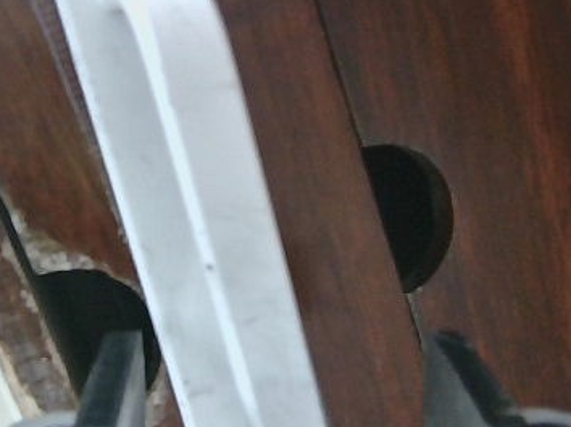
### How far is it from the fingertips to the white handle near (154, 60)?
Distance from the claw tips to the white handle near (154, 60) is estimated at 2.8in.

